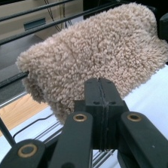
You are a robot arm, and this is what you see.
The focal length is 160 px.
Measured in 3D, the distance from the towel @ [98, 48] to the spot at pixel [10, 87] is 1420 mm.
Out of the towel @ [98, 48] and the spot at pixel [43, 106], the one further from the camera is the spot at pixel [43, 106].
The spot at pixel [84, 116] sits 69 mm from the camera.
